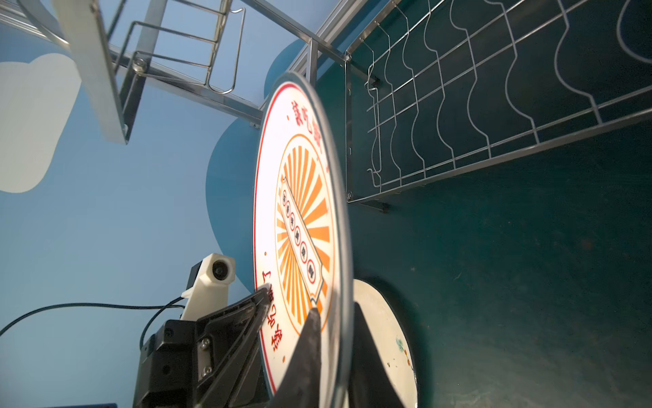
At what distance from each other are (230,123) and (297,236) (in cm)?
72.2

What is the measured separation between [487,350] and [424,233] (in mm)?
126

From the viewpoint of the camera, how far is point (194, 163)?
673mm

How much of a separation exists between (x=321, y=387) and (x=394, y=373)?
28.8 centimetres

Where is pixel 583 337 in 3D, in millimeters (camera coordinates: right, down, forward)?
(203, 112, 180)

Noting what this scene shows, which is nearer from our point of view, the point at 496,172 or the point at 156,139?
the point at 496,172

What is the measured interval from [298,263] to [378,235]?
9.77 inches

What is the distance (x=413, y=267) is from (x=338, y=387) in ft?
0.893

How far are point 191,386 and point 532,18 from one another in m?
0.450

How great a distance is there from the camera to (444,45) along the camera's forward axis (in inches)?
13.04

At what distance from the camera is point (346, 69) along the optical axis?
15.06 inches

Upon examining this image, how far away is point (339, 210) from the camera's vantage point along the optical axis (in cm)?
7.5

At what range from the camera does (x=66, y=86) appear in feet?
1.751

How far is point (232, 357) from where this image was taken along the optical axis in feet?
0.551

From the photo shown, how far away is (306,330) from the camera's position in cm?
7.6

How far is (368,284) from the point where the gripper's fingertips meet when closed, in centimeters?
26.8

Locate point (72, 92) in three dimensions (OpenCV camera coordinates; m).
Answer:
(-0.606, -0.208, 0.539)

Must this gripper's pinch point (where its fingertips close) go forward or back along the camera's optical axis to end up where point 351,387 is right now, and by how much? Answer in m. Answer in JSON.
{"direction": "back", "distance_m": 0.034}

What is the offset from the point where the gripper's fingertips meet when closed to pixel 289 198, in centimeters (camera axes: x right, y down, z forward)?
(-2.5, -4.3, 6.4)

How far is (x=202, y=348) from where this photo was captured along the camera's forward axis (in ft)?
0.575

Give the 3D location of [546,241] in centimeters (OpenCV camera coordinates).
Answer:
(20.0, 4.7, 20.8)

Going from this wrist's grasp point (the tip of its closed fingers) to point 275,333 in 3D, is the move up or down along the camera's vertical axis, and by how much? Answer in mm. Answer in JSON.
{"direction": "down", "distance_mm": 49}

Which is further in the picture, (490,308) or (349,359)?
(490,308)

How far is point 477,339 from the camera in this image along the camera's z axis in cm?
23.6

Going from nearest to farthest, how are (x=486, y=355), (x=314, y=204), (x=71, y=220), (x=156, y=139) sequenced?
(x=314, y=204) < (x=486, y=355) < (x=71, y=220) < (x=156, y=139)

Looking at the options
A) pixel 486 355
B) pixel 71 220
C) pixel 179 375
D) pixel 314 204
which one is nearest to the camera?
pixel 314 204

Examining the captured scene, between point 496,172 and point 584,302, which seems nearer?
point 584,302
